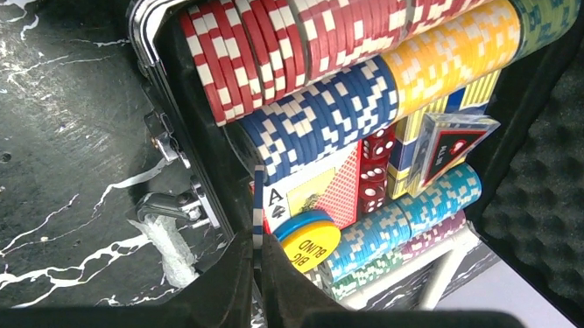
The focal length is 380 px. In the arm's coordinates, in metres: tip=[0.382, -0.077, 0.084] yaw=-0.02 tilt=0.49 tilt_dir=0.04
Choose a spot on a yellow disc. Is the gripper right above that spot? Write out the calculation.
Yellow disc: at (308, 244)
Spot straight below the gripper: (228, 196)
Gap right in the picture ≈ 0.049 m
Gap up in the picture ≈ -0.069 m
Picture right, in the arm's axes = (cos(yaw), sin(yaw)) = (cos(-0.02), sin(-0.02)) = (1.000, -0.020)
Picture up, in the arm's axes = (-sin(yaw), cos(yaw)) = (0.020, 1.000)
Move = gap right × picture right + gap up × picture up = 0.049 × (1.000, -0.020) + (-0.069) × (0.020, 1.000) = (0.048, -0.070) m
New position = tip + move = (0.382, -0.077) + (0.048, -0.070) = (0.430, -0.147) m
Length of the move = √(0.048² + (-0.070)²) = 0.085 m
Lined up (within 0.02 m)? 0.085 ≥ 0.02, so no
